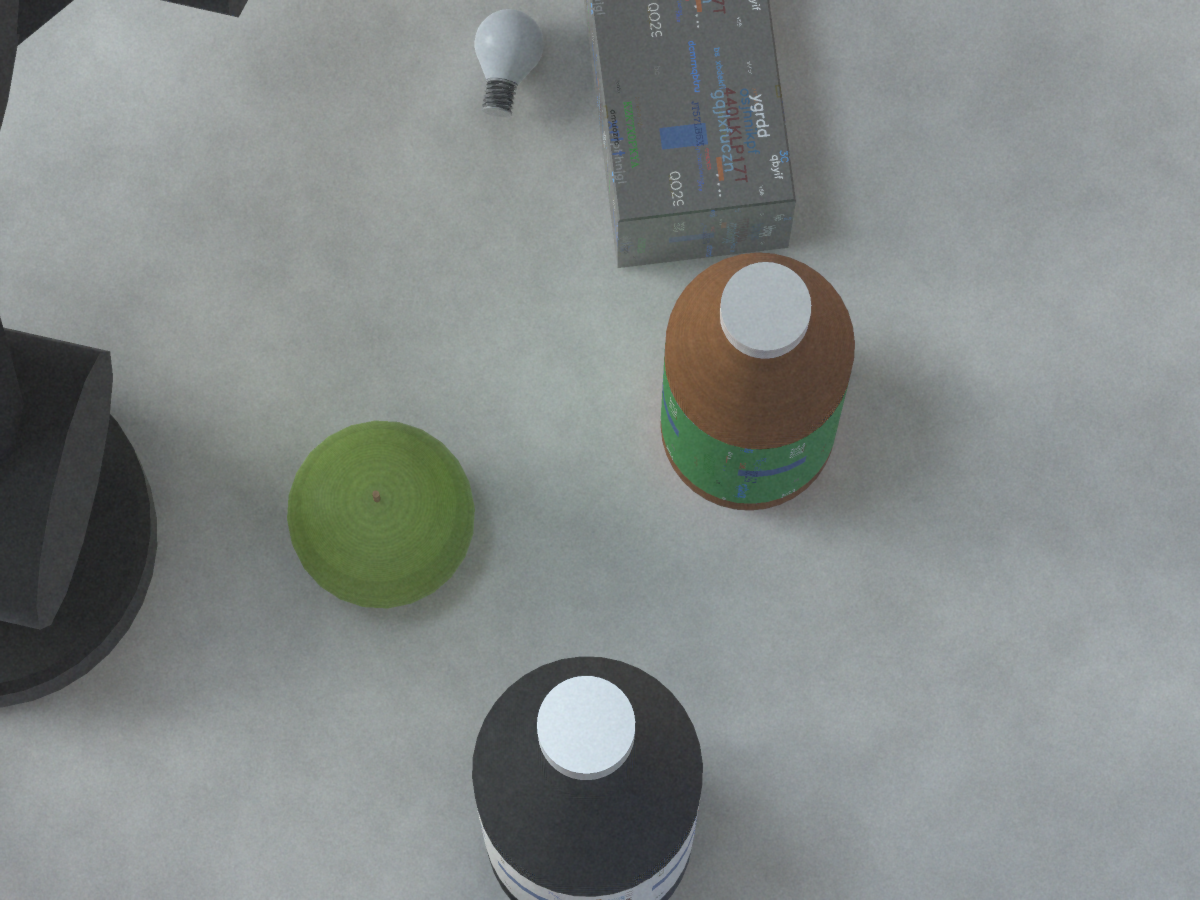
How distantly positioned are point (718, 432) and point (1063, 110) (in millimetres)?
242

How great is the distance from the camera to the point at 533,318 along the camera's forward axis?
5.897 feet

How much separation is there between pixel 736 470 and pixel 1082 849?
196 millimetres

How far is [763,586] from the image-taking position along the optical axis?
1778mm

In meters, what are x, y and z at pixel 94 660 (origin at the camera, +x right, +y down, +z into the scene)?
(-0.185, 0.077, 1.759)

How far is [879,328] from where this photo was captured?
5.894ft

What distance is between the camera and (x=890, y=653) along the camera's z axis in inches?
69.82

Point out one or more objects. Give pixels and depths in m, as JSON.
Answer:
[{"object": "bulb", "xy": [506, 56], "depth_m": 1.792}]

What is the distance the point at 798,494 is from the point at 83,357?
0.312m

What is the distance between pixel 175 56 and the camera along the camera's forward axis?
181.6 cm

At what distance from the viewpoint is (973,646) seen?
177.4 cm

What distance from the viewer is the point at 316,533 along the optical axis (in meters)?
1.727

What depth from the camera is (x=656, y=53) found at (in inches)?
68.47

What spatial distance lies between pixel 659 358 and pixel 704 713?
0.135m

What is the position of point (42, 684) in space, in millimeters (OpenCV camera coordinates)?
(-202, 85, 1742)
